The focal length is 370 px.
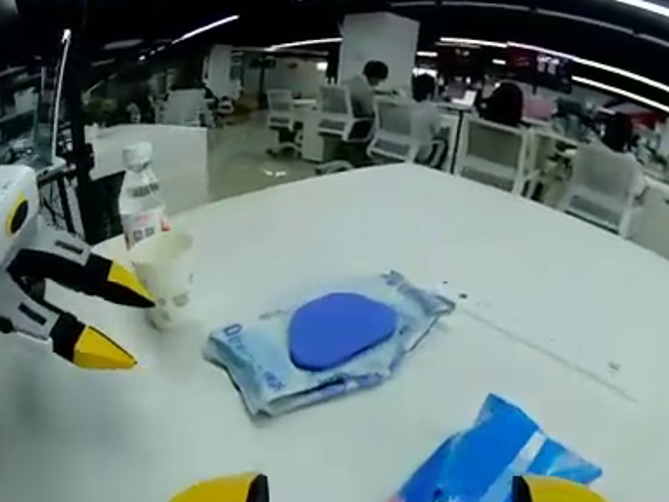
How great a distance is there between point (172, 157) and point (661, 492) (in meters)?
2.067

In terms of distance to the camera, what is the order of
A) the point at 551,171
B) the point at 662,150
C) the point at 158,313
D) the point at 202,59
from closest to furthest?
the point at 158,313 < the point at 551,171 < the point at 662,150 < the point at 202,59

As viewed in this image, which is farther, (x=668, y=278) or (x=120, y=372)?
(x=668, y=278)

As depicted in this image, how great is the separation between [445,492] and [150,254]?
1.093 ft

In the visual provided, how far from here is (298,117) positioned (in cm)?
400.7

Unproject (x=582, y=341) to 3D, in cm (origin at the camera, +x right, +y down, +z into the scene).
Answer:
(28.8, 9.6, 34.6)

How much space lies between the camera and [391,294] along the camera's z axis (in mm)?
385

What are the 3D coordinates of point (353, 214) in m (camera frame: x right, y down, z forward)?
(0.034, -0.067, 0.665)

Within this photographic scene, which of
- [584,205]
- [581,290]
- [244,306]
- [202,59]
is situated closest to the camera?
[244,306]

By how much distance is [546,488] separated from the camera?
0.238 ft

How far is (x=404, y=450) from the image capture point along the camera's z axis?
232 millimetres

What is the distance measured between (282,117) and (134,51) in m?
2.700

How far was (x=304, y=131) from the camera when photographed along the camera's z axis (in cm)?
371.8

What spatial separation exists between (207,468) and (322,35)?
577.6cm

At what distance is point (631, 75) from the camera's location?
3344mm

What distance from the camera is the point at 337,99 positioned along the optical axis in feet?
10.636

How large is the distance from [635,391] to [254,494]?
39.1cm

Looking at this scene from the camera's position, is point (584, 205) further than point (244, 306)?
Yes

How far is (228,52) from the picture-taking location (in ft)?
16.058

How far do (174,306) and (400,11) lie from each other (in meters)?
5.691

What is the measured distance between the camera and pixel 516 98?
236.0 cm

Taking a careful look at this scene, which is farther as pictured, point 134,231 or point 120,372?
point 134,231

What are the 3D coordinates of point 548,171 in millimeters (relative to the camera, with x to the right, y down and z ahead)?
(1588, -675, 2416)
